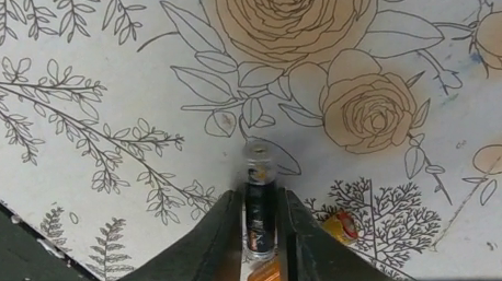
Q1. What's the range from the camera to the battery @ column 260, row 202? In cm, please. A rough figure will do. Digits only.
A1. 15

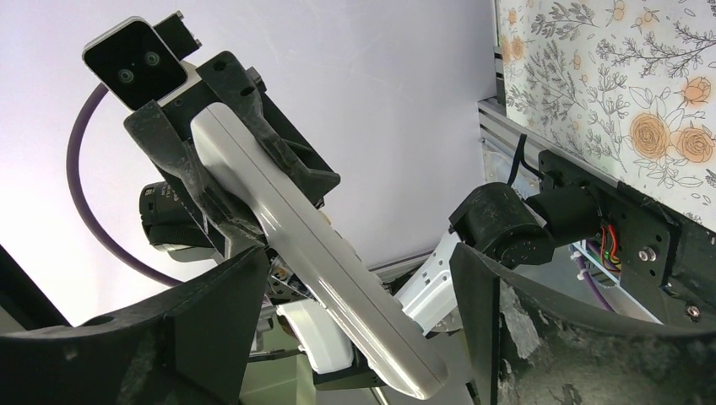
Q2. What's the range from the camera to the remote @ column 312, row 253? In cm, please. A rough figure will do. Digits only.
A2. 12

